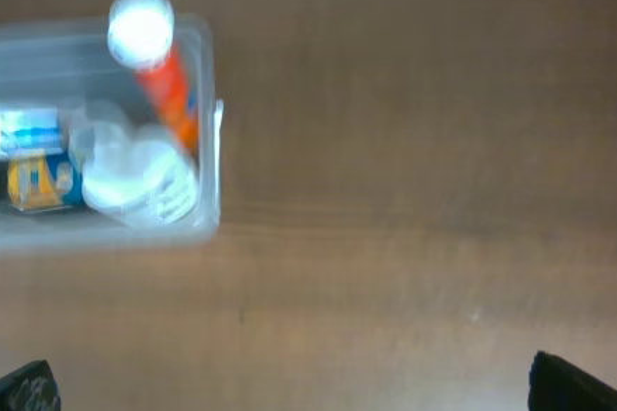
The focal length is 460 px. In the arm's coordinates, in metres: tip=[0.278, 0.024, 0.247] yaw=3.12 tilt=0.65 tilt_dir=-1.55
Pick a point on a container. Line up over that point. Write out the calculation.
Container: at (45, 61)
Spot straight below the gripper: (286, 341)
Offset right in the picture ≈ -0.165 m
Offset up in the picture ≈ 0.188 m
Picture right, in the arm's axes = (cos(yaw), sin(yaw)) = (cos(3.12), sin(3.12)) = (-1.000, 0.022)
Picture up, in the arm's axes = (-sin(yaw), cos(yaw)) = (-0.022, -1.000)
Move = offset right × picture right + offset up × picture up = -0.165 × (-1.000, 0.022) + 0.188 × (-0.022, -1.000) = (0.161, -0.192) m
Target = tip + move = (0.278, 0.024) + (0.161, -0.192) = (0.439, -0.168) m
Length of the move = √(0.161² + (-0.192)²) = 0.251 m
Lined up before the move (within 0.02 m)? 0.251 ≥ 0.02, so no
